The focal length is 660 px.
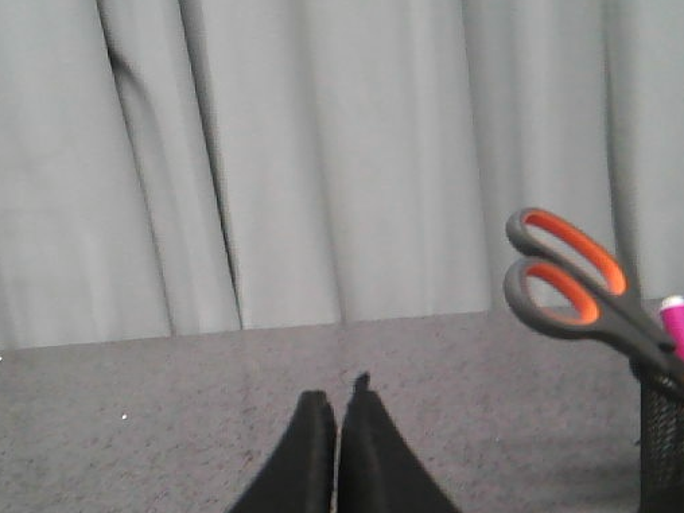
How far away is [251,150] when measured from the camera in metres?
0.65

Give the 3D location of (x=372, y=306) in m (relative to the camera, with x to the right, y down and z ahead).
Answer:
(0.033, 0.055, 0.726)

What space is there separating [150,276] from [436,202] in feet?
0.99

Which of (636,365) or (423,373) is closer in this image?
(636,365)

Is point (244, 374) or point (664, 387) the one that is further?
point (244, 374)

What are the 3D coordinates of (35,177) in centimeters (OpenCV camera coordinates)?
(-31.0, -8.0, 67.4)

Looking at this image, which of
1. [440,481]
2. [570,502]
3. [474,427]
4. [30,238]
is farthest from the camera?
[30,238]

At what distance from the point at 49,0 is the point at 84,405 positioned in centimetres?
37.0

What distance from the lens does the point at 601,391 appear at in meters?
0.51

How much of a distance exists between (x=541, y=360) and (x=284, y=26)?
387 mm

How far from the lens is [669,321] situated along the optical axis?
0.35m

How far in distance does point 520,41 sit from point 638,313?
1.265 feet

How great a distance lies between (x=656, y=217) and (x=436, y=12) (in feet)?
1.00

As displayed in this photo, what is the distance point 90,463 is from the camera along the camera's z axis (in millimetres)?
468

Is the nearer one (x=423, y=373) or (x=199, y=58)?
(x=423, y=373)

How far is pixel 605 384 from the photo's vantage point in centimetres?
51.7

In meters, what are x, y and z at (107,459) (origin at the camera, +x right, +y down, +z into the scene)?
(-0.165, 0.143, 0.470)

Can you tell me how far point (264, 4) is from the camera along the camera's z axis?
0.62m

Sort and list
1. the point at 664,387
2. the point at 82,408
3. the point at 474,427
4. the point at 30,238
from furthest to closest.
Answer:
the point at 30,238 → the point at 82,408 → the point at 474,427 → the point at 664,387

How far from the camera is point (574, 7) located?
0.63 m

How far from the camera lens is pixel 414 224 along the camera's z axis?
687mm

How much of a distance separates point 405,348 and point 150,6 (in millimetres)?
397

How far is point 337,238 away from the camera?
0.71 m
